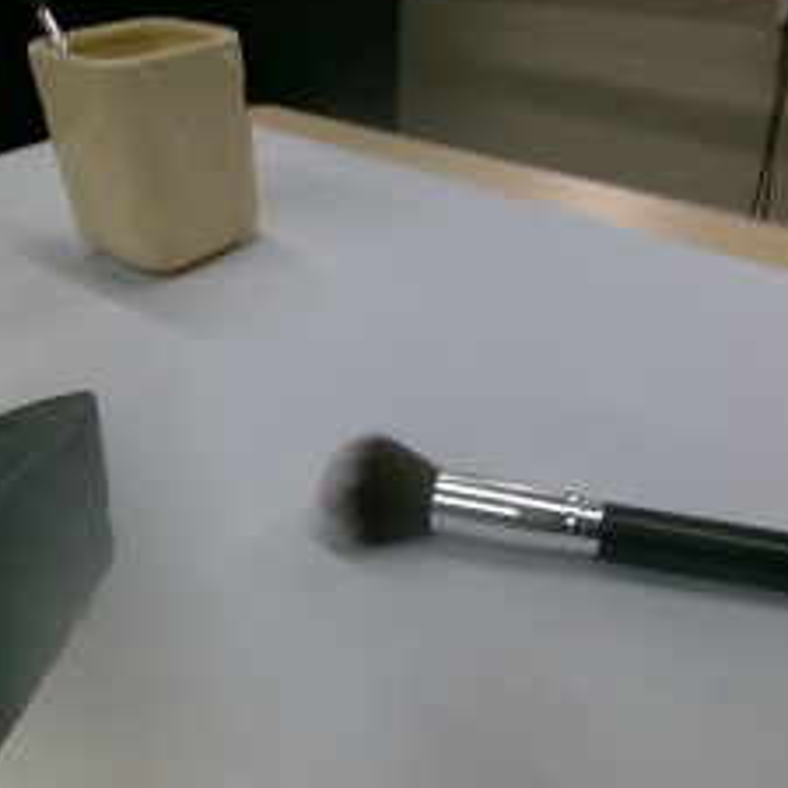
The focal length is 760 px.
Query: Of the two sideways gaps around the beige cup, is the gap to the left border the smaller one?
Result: yes
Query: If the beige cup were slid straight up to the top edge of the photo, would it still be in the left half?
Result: yes
